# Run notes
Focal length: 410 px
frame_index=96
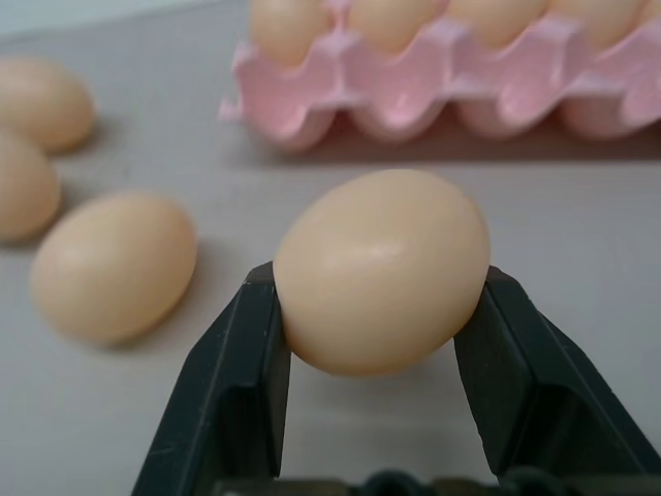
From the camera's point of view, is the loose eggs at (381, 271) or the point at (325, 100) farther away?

the point at (325, 100)

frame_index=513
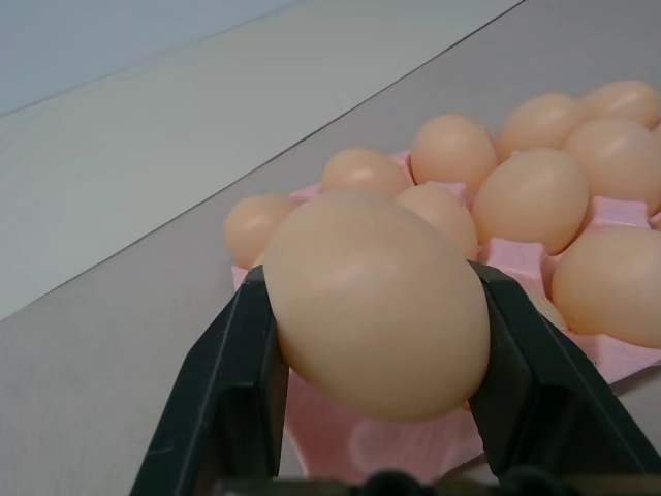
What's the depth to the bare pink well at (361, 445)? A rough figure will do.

5 inches

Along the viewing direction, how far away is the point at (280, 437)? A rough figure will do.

3 inches

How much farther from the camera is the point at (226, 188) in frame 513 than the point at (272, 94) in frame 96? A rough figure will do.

3 inches

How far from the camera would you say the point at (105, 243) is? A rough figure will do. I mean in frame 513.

9 inches

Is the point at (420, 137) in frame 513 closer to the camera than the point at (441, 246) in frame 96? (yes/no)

no

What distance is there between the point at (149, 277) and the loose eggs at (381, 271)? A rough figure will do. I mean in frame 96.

3 inches

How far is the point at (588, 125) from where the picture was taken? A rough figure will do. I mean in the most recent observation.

7 inches

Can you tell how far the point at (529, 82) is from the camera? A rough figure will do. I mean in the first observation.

6 inches

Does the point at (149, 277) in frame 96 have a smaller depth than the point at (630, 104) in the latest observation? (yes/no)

yes

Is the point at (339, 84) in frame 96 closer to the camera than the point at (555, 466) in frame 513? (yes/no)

no

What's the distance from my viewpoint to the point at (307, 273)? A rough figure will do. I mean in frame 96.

3 inches

